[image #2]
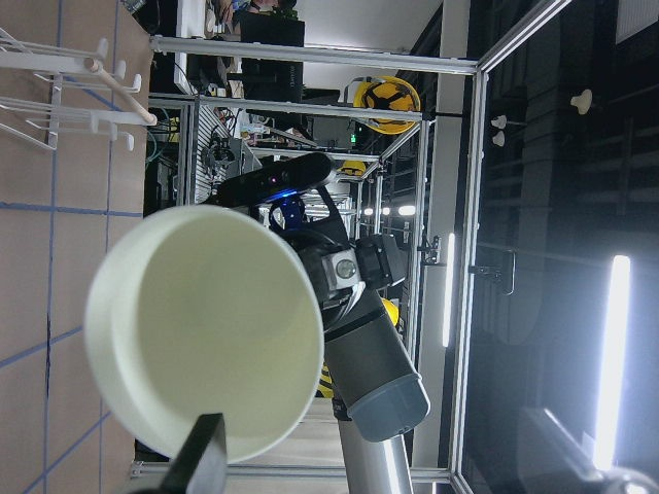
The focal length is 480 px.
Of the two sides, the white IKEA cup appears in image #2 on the left.
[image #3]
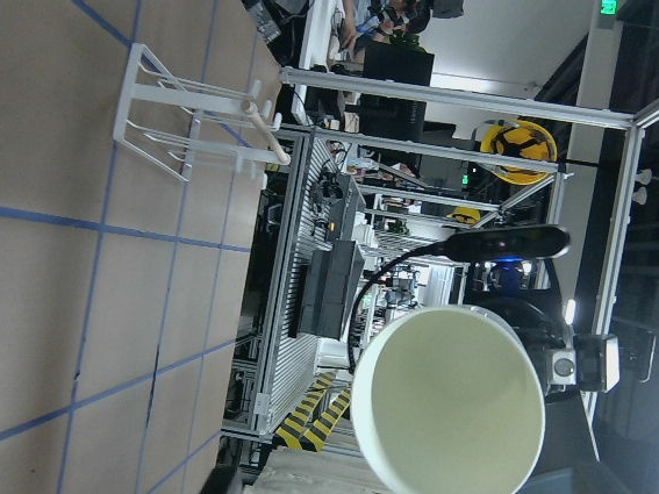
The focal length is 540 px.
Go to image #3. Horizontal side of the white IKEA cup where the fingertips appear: left
